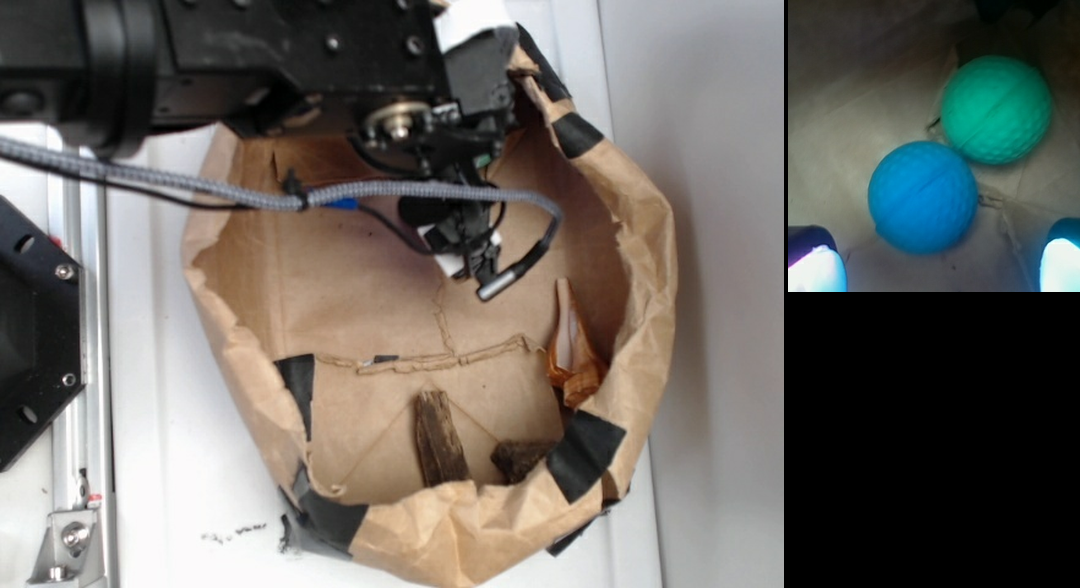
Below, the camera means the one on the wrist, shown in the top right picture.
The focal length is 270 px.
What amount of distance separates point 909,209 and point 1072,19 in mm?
95

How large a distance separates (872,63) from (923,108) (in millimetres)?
32

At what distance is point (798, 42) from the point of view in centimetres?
11.2

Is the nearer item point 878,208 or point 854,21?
point 878,208

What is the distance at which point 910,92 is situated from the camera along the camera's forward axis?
12.8 cm

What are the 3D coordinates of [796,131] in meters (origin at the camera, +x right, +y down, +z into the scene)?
(-0.064, -0.007, 0.126)

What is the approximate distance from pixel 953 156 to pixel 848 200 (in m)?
0.056

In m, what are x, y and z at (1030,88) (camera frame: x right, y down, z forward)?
(0.031, -0.018, 0.086)

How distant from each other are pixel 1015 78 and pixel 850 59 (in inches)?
3.03

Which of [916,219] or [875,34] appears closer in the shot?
[916,219]

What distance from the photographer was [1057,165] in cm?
11.9

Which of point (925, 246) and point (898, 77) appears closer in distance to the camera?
point (925, 246)

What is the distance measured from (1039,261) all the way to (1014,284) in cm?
1.5

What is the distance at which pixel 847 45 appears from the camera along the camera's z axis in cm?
12.1

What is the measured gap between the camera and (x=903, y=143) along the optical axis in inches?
4.91

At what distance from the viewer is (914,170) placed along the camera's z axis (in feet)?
0.294

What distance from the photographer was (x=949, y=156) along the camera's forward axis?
3.69 inches

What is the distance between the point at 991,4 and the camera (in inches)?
4.65

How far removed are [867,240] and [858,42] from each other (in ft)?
0.290

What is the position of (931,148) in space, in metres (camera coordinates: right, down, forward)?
(-0.001, 0.001, 0.095)

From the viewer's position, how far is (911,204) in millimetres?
87
